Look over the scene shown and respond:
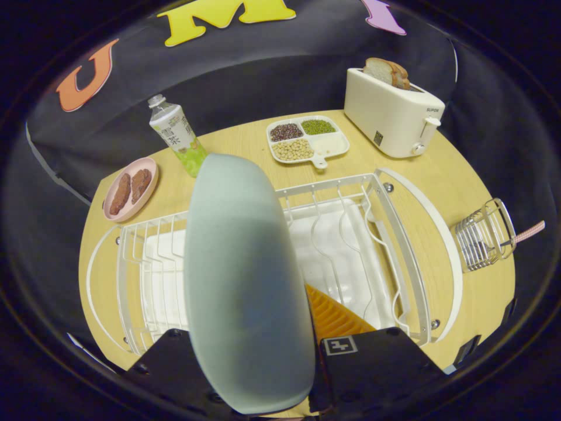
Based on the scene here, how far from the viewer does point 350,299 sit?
22.1cm

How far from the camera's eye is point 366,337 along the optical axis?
0.06 meters

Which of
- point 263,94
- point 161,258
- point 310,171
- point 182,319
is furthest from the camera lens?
point 263,94

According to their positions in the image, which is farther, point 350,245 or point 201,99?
point 201,99

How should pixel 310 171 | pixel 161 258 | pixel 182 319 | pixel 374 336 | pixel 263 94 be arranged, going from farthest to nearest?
pixel 263 94 → pixel 310 171 → pixel 161 258 → pixel 182 319 → pixel 374 336

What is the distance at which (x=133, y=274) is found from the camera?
0.28 metres

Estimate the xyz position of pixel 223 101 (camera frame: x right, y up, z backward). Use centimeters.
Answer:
(-16.0, 34.6, -41.8)

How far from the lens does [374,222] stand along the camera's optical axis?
0.909 ft

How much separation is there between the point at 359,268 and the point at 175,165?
506 mm

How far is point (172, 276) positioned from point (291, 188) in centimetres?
26.1

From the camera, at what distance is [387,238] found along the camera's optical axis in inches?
9.87

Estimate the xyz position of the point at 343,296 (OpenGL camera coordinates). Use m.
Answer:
(0.087, -0.136, -0.226)

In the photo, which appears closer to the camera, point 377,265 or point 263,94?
point 377,265

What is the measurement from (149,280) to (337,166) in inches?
17.90

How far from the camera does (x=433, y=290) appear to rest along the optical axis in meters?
0.20

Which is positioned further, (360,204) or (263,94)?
(263,94)

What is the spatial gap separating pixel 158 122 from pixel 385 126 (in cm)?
42.6

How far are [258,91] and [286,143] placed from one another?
8.39 inches

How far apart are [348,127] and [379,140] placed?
0.425 ft

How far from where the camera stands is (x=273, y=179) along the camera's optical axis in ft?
1.18

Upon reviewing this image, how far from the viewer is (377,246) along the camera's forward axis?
26.0 centimetres

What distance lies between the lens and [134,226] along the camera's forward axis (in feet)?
0.85

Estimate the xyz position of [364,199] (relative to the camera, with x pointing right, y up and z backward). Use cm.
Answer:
(14.3, 2.2, -29.7)
